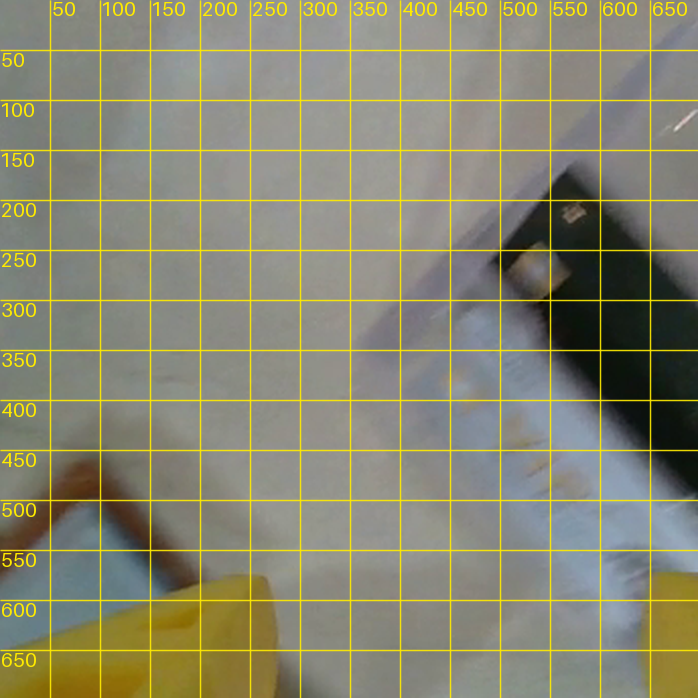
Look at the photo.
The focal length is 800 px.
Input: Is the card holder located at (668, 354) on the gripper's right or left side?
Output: right
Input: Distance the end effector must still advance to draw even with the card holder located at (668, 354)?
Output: about 85 millimeters
